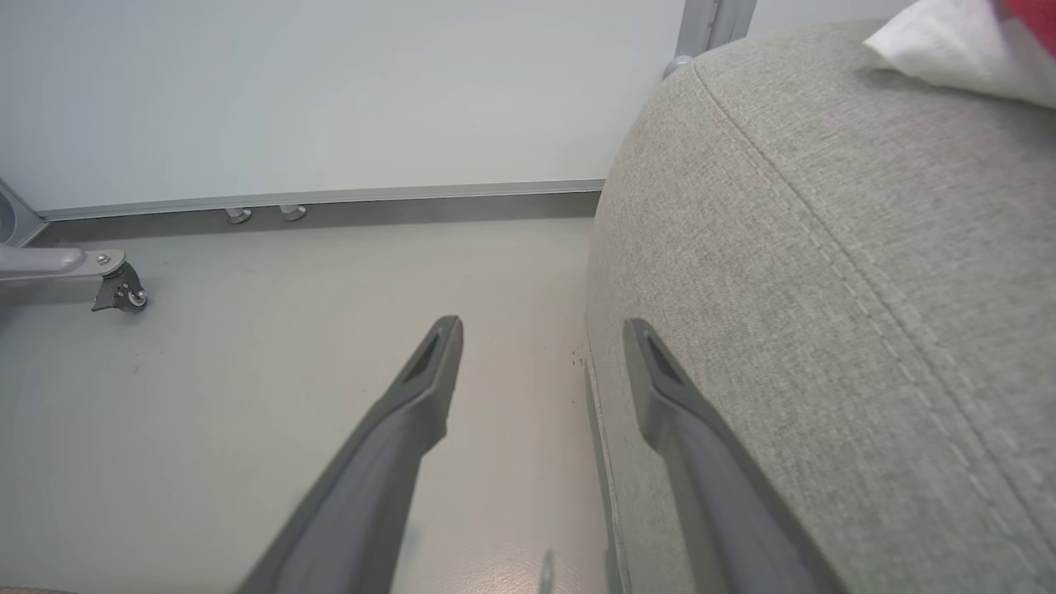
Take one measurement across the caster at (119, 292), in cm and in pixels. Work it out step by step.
Physical span ~ 6.3 cm
Edge pixels: (119, 309), (121, 264)
Span in pixels = sqrt((121 - 119)**2 + (309 - 264)**2) = 45 px
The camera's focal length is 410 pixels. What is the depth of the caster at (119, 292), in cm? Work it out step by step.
Depth = focal length * physical span / span in pixels = 410 * 6.3 / 45 = 57.4 cm
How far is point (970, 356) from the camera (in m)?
0.09
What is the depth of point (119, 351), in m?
0.53
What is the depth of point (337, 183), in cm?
59.1
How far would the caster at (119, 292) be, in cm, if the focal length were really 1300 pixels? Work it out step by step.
Depth = focal length * physical span / span in pixels = 1300 * 6.3 / 45 = 182.0 cm
